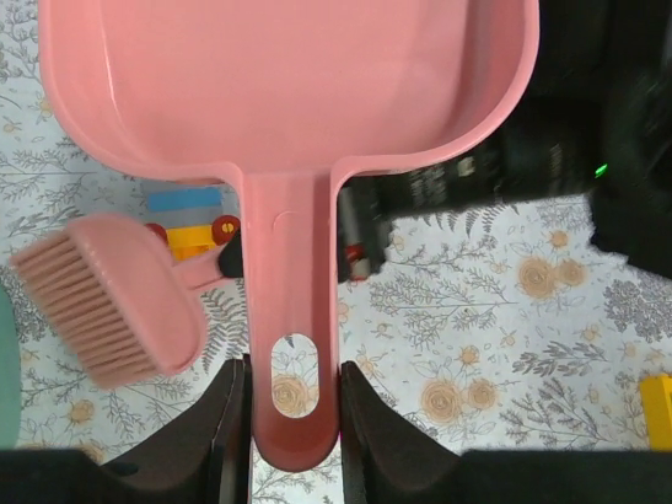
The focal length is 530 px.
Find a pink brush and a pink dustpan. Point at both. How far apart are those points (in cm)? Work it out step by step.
Pink brush: at (113, 294), depth ≈ 33.1 cm
Pink dustpan: at (279, 97), depth ≈ 16.9 cm
Offset across the image ≈ 12.8 cm
Depth offset = 33.1 − 16.9 = 16.2 cm
Total distance = √(offset across the image² + depth offset²) = √(12.8² + 16.2²) = 20.6 cm
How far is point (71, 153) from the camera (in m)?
0.503
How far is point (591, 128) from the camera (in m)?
0.208
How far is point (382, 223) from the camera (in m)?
0.261
